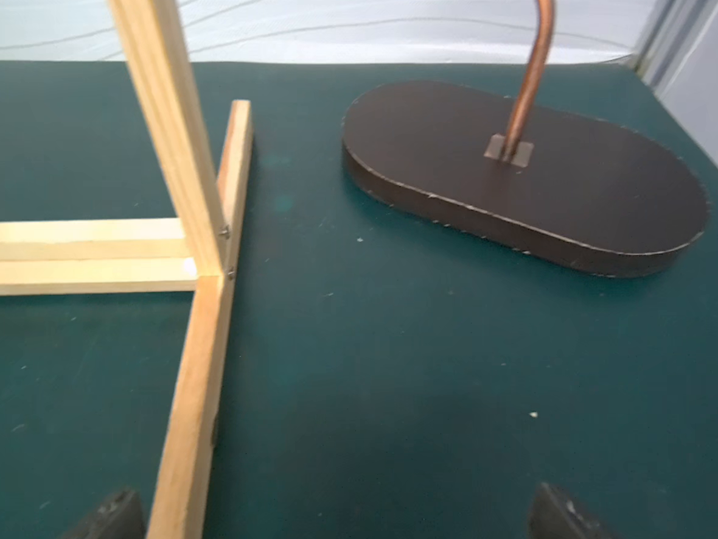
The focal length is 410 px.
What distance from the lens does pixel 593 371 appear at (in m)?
0.21

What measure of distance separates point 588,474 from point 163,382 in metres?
0.19

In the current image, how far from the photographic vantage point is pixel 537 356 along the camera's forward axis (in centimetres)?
21.0

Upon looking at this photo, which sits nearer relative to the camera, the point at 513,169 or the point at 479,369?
the point at 479,369

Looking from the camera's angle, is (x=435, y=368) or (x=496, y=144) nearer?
(x=435, y=368)

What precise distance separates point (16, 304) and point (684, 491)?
0.32 meters

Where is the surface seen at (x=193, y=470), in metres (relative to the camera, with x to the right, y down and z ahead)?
(-0.059, 0.067, 0.139)

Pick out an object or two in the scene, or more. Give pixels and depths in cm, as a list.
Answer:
- stand [523, 181]: 26.3 cm

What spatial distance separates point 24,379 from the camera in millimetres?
178

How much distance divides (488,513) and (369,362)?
0.07 meters

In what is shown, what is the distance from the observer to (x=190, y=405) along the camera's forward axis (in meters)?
0.15

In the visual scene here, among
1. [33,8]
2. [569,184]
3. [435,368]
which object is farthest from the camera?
[33,8]

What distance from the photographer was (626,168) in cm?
27.9

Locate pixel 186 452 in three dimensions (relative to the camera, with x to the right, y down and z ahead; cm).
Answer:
(-6.3, 6.2, 14.2)

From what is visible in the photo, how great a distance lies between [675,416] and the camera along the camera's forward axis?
0.20 metres

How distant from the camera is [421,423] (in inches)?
7.21

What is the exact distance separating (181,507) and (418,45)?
1.305ft

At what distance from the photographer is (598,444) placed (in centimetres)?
18.5
